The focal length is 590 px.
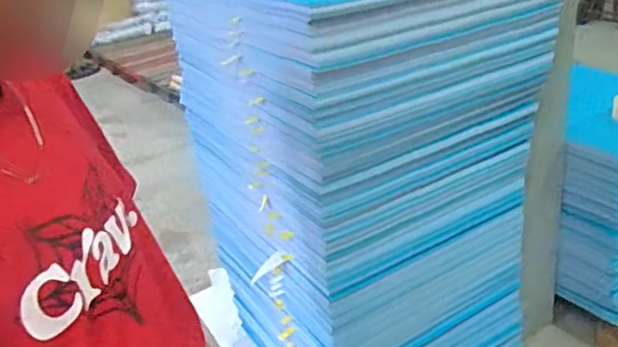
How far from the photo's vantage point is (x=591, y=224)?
5.563 feet

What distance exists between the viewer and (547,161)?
1.699m

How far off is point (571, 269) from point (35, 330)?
1616mm

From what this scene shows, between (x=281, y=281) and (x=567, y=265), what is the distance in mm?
956

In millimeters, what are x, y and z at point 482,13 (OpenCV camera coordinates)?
(326, -300, 1094)

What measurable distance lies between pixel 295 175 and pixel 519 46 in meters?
0.528

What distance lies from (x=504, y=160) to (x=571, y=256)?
638mm

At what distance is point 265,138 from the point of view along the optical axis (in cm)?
126.7

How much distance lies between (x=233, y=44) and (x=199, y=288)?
1.277m

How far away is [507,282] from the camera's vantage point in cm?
148.4

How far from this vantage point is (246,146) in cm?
133.2

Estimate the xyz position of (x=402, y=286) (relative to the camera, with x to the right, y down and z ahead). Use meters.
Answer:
(0.218, 0.261, 1.344)

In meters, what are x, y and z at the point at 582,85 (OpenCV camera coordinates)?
(0.790, -0.256, 1.644)

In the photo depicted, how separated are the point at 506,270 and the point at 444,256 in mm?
219

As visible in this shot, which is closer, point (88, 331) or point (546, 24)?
point (88, 331)

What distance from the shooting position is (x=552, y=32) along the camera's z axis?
3.904 ft

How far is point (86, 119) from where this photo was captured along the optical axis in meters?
0.788

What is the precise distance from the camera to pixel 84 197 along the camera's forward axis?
0.654m

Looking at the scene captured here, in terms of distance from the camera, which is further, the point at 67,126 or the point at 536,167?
the point at 536,167

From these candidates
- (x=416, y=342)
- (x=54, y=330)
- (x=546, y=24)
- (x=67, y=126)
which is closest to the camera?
(x=54, y=330)

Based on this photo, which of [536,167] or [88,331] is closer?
[88,331]

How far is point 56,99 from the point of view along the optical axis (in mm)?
709

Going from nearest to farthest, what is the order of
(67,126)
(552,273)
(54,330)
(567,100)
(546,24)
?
(54,330), (67,126), (546,24), (567,100), (552,273)
